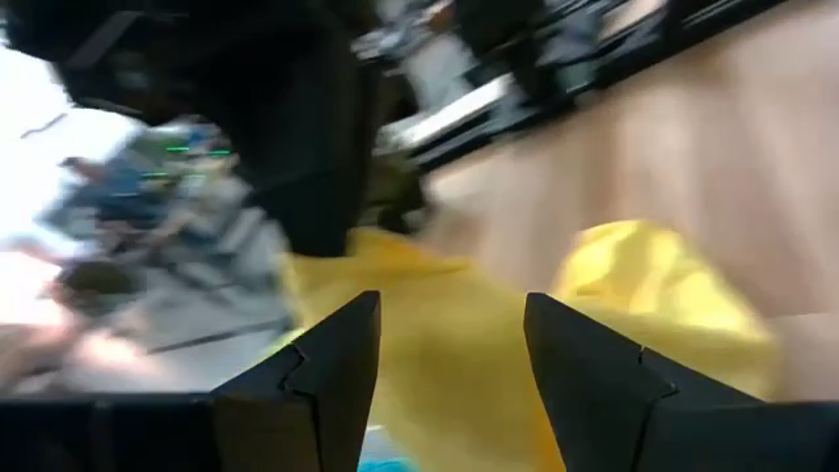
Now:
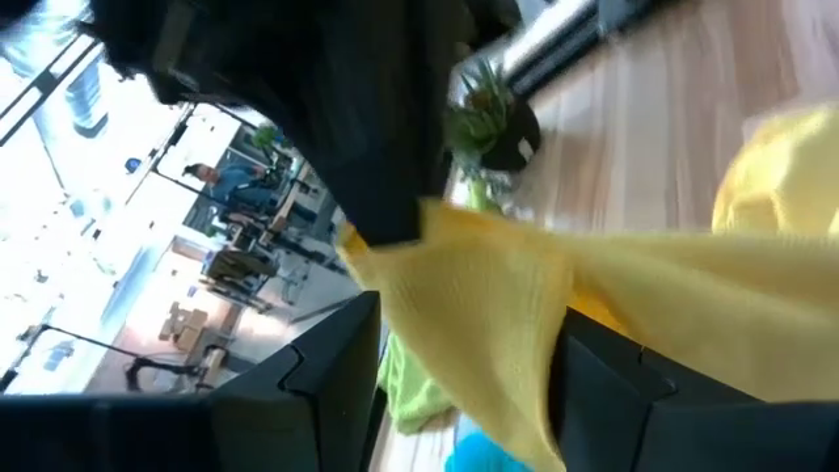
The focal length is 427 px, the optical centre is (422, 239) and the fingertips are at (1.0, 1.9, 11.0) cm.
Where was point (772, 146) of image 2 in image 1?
[596, 250]
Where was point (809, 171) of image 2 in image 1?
[625, 270]
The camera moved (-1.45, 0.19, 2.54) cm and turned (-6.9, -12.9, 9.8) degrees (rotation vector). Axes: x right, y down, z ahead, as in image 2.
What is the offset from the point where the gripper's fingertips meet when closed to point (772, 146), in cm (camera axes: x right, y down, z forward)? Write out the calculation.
Match in image 1: (596, 250)
Lens distortion: too large to triangulate
Depth ≈ 25.5 cm
Right of the camera ≈ 21.3 cm
Down from the camera ≈ -5.7 cm
From the fingertips = (right, down, depth) - fingertips = (21.3, -5.7, 25.5) - (1.0, 1.9, 11.0) = (20.3, -7.6, 14.5) cm
Between the fingers? no
